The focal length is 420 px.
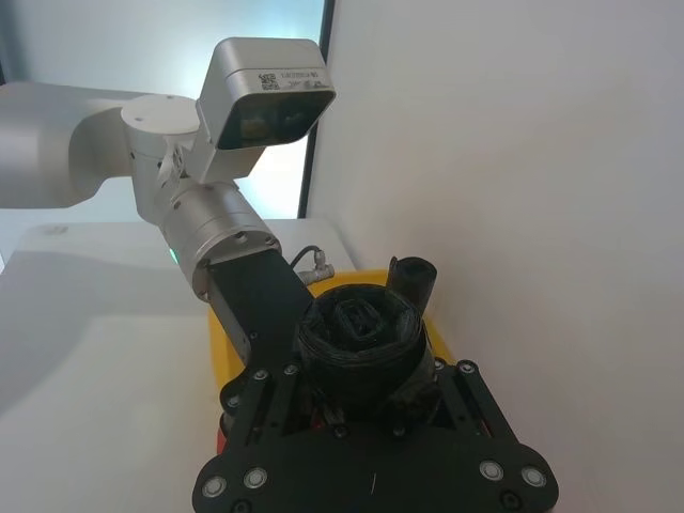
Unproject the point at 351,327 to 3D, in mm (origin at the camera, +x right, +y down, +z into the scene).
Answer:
(2, 23, 137)

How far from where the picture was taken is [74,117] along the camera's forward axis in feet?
0.900

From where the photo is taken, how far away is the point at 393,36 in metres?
0.556

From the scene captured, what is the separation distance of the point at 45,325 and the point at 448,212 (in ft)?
1.592

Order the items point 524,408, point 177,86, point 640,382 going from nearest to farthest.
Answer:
1. point 640,382
2. point 524,408
3. point 177,86

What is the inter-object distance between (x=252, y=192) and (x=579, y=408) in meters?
0.850

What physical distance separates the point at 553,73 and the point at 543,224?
115 mm

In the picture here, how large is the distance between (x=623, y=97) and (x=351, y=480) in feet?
0.944

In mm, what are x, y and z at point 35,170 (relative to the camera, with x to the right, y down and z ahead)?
(-196, -55, 264)

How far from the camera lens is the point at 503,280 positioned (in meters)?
0.376

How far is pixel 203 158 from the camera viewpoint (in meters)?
0.207

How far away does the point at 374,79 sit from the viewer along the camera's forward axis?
0.621 m

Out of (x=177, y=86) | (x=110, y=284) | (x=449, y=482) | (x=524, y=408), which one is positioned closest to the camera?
(x=449, y=482)

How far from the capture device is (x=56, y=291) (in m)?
0.540

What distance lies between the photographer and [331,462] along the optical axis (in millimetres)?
104

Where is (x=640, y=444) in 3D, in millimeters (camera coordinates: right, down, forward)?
(184, 116, 257)

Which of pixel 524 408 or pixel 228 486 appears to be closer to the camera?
pixel 228 486

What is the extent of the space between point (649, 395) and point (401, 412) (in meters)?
0.219

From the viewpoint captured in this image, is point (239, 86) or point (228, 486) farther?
point (239, 86)

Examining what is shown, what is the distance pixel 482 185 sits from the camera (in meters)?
0.400

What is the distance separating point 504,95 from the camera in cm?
36.5

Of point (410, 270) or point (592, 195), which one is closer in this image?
point (592, 195)

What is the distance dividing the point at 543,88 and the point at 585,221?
0.112m
